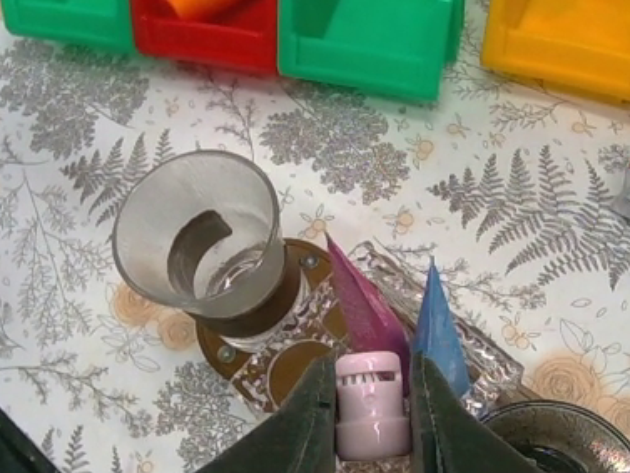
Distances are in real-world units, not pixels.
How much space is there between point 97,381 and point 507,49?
0.36 m

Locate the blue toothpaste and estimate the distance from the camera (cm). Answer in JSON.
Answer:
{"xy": [442, 333], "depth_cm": 24.6}

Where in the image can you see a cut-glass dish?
(492, 365)

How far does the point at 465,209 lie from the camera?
0.44 meters

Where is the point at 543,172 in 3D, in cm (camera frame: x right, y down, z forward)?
(15.8, -4.4, 44.3)

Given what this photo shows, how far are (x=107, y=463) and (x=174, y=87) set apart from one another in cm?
29.2

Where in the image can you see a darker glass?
(567, 450)

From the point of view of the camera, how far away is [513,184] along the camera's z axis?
44.4 centimetres

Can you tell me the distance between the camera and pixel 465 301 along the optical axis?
1.361 feet

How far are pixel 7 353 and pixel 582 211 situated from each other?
405 mm

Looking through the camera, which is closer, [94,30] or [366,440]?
[366,440]

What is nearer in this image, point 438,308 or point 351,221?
point 438,308

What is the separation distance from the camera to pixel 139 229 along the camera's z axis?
34.1cm

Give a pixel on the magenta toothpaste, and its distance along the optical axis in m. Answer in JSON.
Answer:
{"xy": [363, 300], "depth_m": 0.252}

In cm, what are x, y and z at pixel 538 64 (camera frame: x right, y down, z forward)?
(15.4, -11.8, 44.5)

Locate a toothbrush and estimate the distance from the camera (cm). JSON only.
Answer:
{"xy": [370, 411], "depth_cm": 12.5}

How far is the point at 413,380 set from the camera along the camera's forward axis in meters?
0.12

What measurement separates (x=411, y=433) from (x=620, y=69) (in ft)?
1.27

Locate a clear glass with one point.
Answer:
[201,238]

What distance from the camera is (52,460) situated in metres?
0.43

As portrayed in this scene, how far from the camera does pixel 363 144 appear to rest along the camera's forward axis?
485mm

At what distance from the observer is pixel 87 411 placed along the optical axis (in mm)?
439

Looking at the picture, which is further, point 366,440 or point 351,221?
point 351,221
